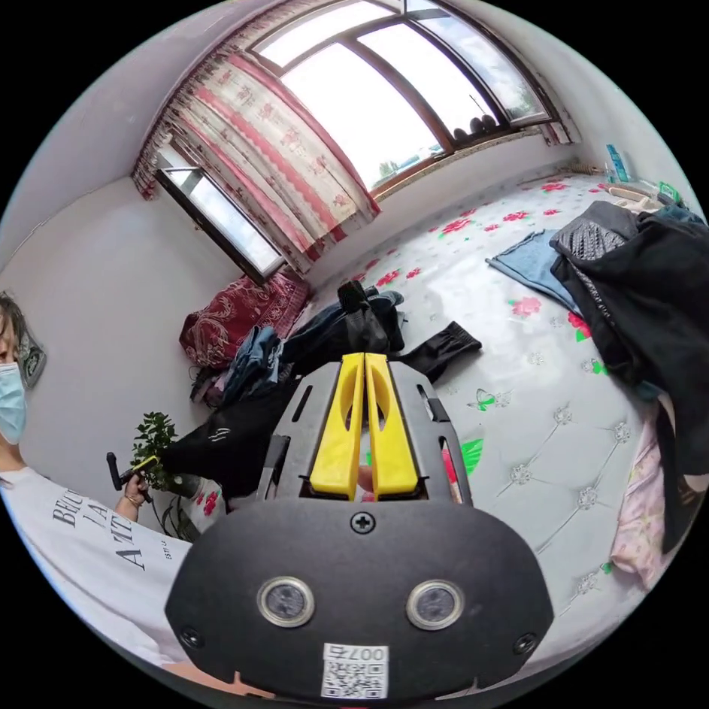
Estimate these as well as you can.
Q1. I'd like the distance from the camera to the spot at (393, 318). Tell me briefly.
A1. It's about 71.3 cm away.

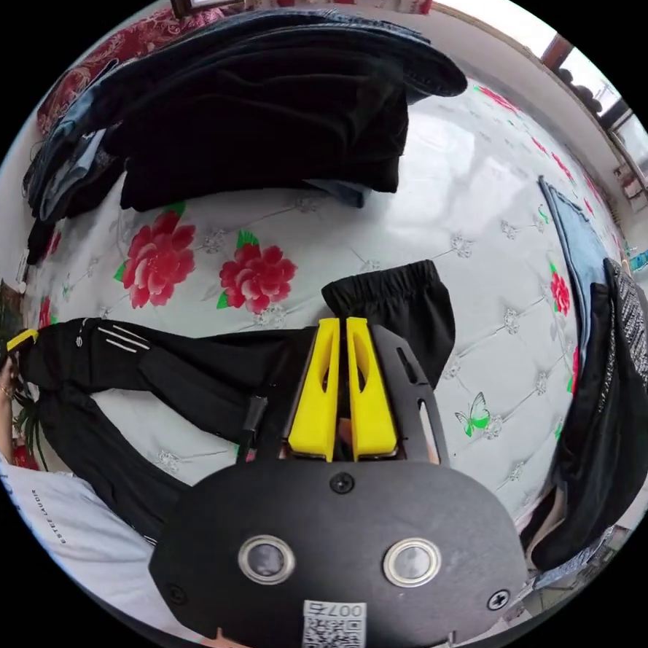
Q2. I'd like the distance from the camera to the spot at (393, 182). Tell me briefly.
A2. It's about 21.4 cm away.

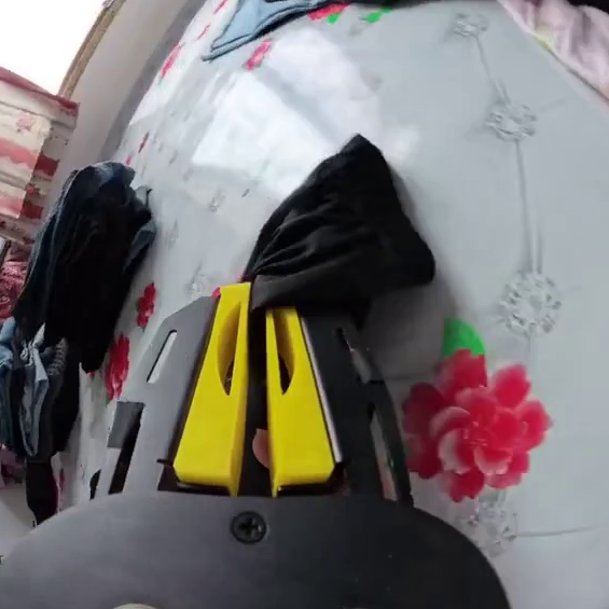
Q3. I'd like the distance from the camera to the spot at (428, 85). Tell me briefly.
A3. It's about 23.1 cm away.

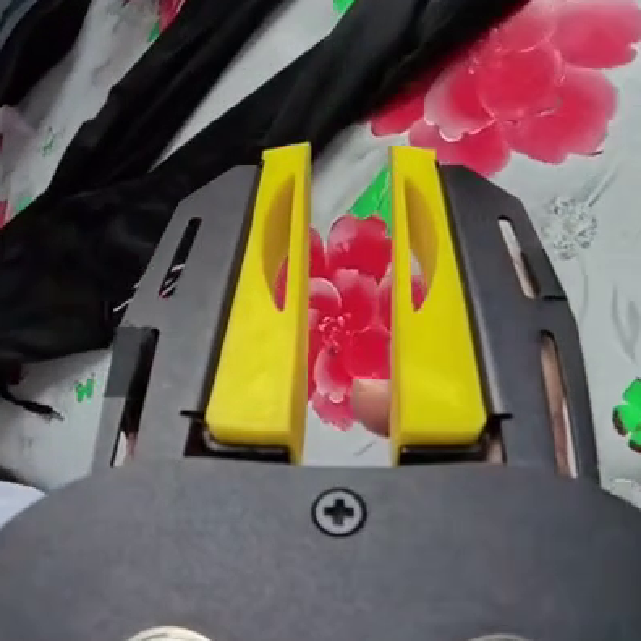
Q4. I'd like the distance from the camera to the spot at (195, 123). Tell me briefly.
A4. It's about 43.7 cm away.

